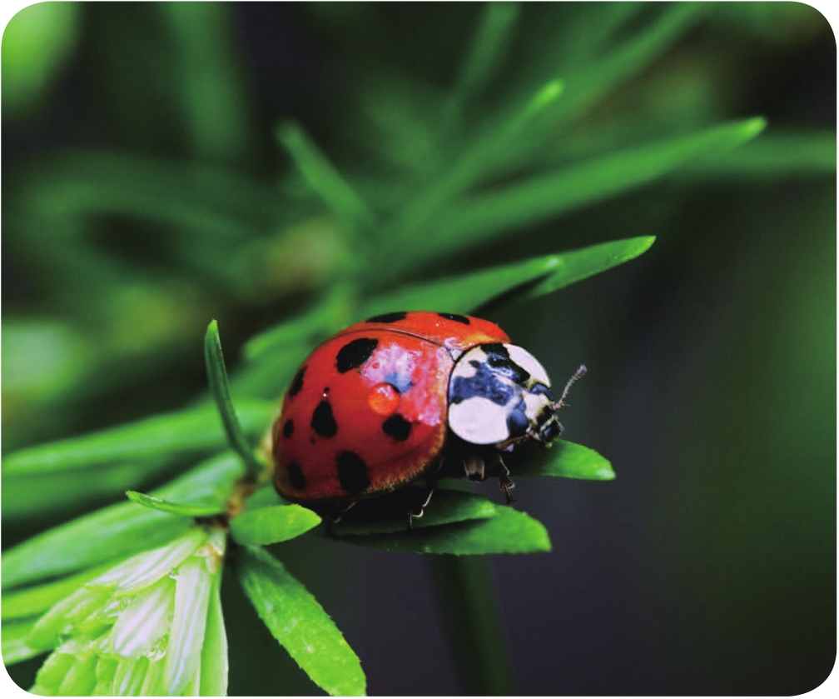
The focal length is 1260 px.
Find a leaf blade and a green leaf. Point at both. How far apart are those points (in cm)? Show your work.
Leaf blade: at (512, 279), depth ~ 2.9 cm
Green leaf: at (569, 188), depth ~ 3.4 cm
Offset in the image plane ~ 0.3 cm
Depth offset = 3.4 - 2.9 = 0.5 cm
Straight-line distance = sqrt(offset in the image plane**2 + depth offset**2) = sqrt(0.3**2 + 0.5**2) = 0.6 cm
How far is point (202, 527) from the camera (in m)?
0.027
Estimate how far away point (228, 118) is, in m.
0.044
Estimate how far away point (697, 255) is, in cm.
4.5
